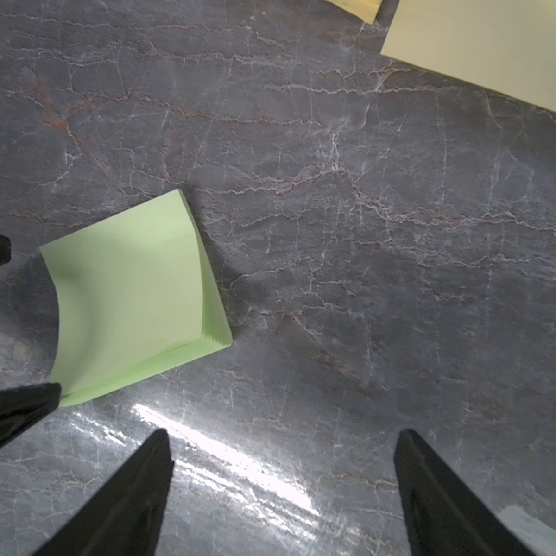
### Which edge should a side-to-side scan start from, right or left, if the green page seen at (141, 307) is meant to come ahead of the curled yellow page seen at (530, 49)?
left

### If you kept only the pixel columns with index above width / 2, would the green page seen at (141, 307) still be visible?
no

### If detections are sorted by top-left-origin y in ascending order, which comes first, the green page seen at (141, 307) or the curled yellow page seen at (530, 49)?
the curled yellow page

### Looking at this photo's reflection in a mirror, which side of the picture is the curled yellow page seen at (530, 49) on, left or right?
left

